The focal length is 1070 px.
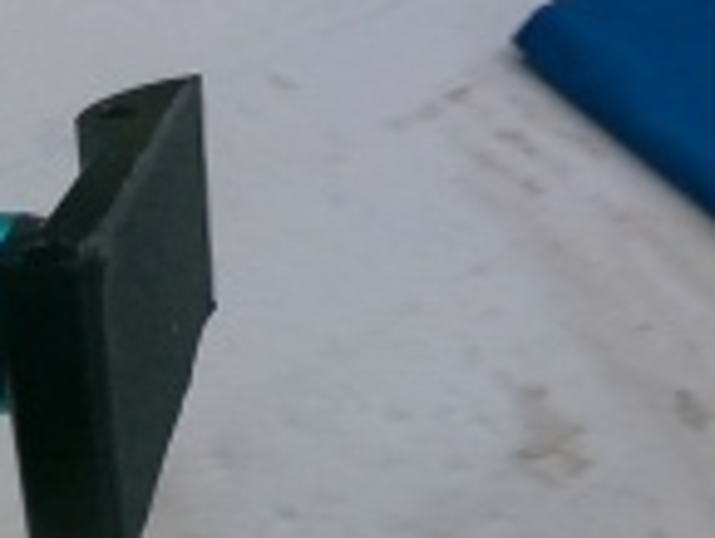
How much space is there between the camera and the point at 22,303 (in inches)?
2.98

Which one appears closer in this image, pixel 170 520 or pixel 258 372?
pixel 170 520

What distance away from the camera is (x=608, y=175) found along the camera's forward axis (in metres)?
0.259

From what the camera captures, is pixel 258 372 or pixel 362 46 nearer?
pixel 258 372

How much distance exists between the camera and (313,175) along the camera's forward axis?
0.824 feet

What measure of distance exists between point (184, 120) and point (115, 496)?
3.6 cm

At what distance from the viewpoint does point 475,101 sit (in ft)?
0.902

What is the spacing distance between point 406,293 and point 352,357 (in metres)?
0.021

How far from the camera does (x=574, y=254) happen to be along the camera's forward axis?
0.790ft

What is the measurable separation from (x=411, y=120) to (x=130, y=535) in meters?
0.195

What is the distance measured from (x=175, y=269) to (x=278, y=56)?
0.194 m

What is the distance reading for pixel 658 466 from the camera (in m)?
0.207

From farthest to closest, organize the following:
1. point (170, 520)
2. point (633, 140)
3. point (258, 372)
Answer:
point (633, 140) > point (258, 372) > point (170, 520)

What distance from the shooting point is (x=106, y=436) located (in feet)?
0.259

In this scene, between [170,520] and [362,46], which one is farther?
[362,46]

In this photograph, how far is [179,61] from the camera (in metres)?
0.275

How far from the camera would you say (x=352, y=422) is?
20.8cm

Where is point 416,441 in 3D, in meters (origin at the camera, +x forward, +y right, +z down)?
(0.206, 0.011, 0.032)

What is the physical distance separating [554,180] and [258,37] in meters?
0.090

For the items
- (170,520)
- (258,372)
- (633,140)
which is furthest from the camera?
(633,140)

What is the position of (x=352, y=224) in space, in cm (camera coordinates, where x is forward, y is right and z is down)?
(24.2, -0.1, -1.0)

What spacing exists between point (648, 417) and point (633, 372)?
0.011 m

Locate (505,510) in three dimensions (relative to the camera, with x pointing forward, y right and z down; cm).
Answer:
(19.8, 2.7, 4.3)
